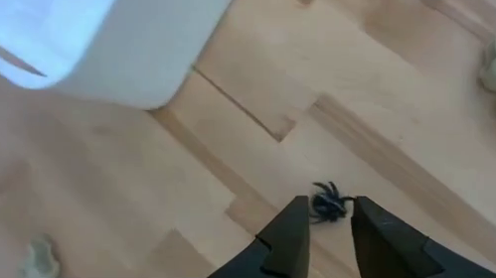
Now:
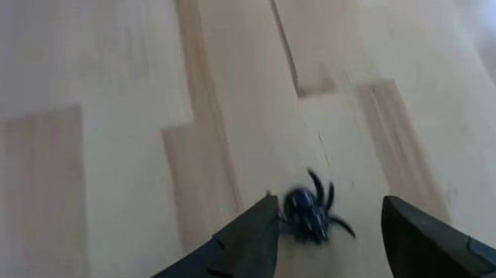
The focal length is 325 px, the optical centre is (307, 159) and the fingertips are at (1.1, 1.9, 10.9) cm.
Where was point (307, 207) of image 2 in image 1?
[326, 202]
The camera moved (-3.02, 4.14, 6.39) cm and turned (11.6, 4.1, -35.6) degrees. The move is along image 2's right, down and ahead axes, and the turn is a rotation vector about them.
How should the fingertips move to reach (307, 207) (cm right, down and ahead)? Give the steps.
Match in image 1: (326, 202)
Lens distortion: small
Without the rotation = (326, 202) rotated by (-11.6, -4.1, 35.6) degrees = (254, 264)
Shift in y = 264 - 207 = 57 px
Pixels from centre = 264 - 159 = 105 px
Depth = (focal length * move down - pixels from centre * move ahead) / shift = (325 * 4.14 - 105 * 6.39) / 57 = (1345.5 - 670.95) / 57 = 674.55 / 57 = 11.8 cm
Right of the camera = (x - centre x) * depth / focal length = (307 - 307) * 11.8 / 325 = 0.0 cm
Down from the camera = (y - centre y) * depth / focal length = (207 - 159) * 11.8 / 325 = 1.7 cm
From the fingertips = (right, down, depth) - fingertips = (0.0, 1.7, 11.8) - (1.1, 1.9, 10.9) = (-1.1, -0.2, 0.9) cm
Is that point where the fingertips would close? maybe
